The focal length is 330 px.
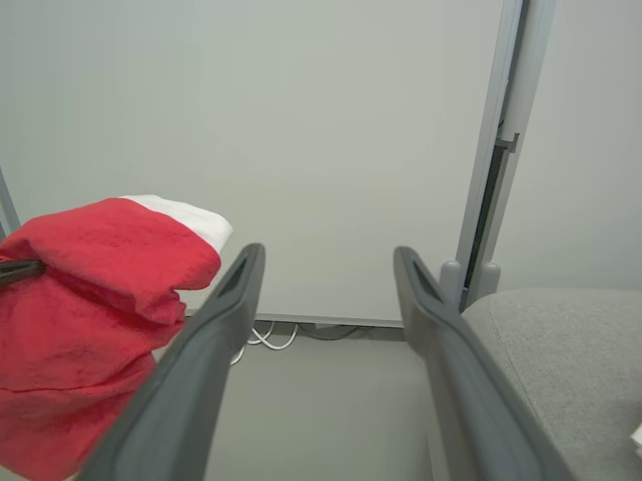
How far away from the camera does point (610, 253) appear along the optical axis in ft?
2.113

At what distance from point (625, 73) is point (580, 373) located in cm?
53.8

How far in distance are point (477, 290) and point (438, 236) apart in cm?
16.0

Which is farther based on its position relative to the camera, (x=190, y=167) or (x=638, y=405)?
(x=190, y=167)

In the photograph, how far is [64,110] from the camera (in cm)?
62.1

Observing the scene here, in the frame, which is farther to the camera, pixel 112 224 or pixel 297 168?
pixel 297 168

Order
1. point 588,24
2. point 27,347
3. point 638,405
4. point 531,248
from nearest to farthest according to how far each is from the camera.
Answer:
point 27,347 → point 638,405 → point 588,24 → point 531,248

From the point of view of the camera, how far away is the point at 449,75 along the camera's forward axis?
535 mm

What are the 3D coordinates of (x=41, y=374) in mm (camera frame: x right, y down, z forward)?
(-154, 74, 178)

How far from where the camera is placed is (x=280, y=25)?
52.7cm

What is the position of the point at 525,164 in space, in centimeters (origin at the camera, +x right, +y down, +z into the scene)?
(37.7, -14.1, 58.5)

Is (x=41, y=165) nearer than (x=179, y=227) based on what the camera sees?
No

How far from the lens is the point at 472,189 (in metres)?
0.615

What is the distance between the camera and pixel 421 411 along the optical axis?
0.639 metres

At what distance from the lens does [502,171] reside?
59.6 centimetres

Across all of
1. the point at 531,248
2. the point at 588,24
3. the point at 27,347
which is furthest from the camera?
the point at 531,248

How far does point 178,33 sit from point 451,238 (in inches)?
24.56

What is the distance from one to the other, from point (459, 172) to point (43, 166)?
0.839 metres

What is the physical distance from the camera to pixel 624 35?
47.9 cm

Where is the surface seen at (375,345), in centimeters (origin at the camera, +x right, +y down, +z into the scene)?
(13.3, 26.0, 80.3)

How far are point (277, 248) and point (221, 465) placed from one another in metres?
0.404

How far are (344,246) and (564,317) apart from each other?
419 millimetres

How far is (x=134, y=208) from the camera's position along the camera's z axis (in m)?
0.212
